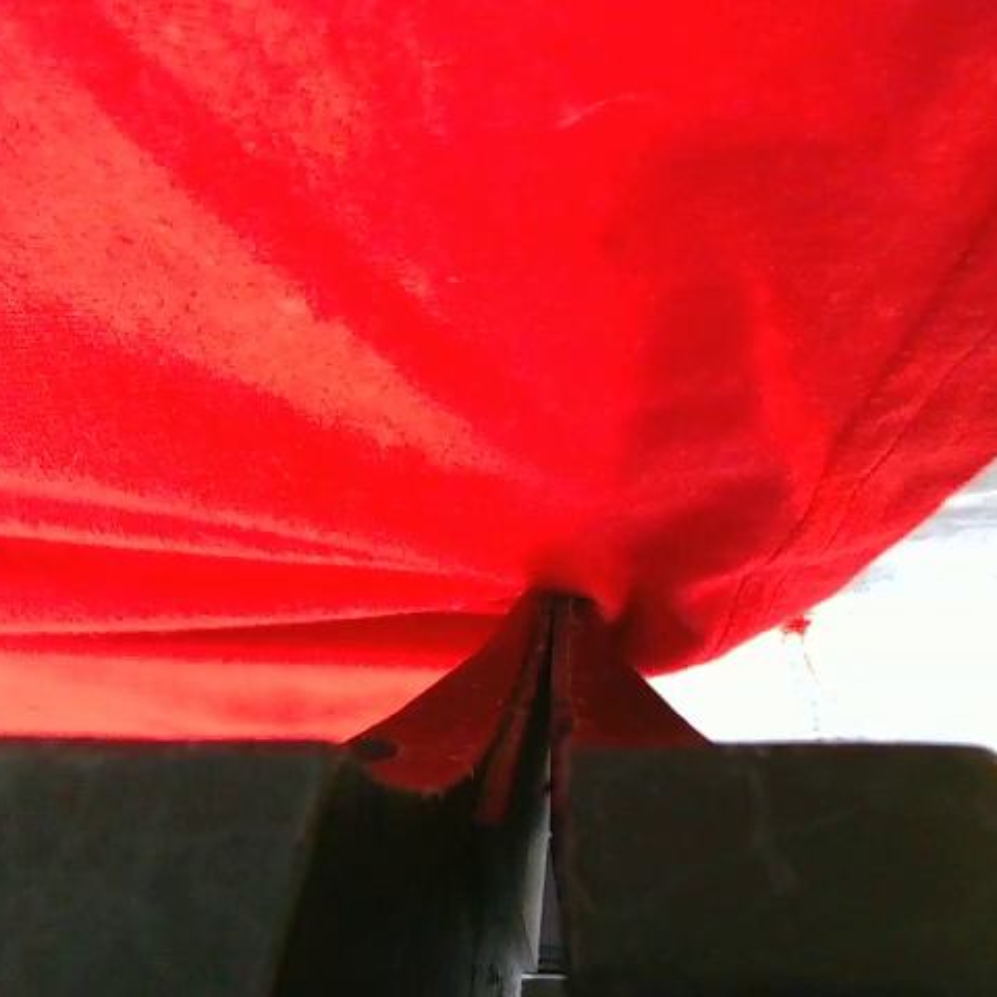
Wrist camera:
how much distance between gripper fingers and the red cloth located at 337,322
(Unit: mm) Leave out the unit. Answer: 77
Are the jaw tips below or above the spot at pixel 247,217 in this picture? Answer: below
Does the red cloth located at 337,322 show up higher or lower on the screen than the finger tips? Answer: higher
